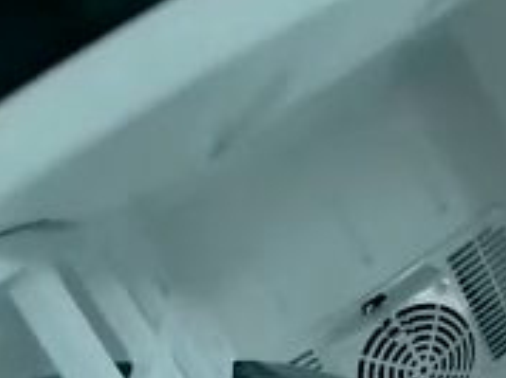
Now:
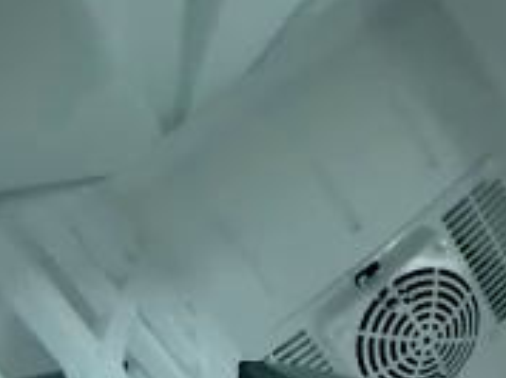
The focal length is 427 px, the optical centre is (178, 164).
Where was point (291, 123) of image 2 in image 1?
[316, 162]
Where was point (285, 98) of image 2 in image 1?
[313, 139]
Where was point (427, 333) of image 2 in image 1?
[424, 364]
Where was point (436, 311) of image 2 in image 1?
[434, 344]
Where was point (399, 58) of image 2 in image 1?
[420, 109]
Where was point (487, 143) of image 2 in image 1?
[495, 194]
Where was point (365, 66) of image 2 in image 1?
[387, 115]
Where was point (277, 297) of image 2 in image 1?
[289, 317]
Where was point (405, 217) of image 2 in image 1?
[413, 255]
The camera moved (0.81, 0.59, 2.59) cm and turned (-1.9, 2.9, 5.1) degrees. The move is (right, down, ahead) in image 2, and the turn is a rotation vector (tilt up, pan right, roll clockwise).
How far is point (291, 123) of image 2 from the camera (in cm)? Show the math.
In image 1: (316, 162)
Lens distortion: small
Without the rotation = (316, 162) rotated by (1.9, -2.9, -5.1) degrees = (291, 137)
Parallax in y = 137 − 123 = 14 px
Pixels from centre = 137 − 164 = -27 px
Depth = (focal length × move down − pixels from centre × move ahead) ÷ parallax = (427 × 0.59 − (-27) × 2.59) ÷ 14 = (251.93 − (-69.93)) ÷ 14 = 321.86 ÷ 14 = 23.0 cm
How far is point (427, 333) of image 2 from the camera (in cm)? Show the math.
In image 1: (424, 364)
Lens distortion: too large to triangulate
Depth by eye ≈ 21.9 cm
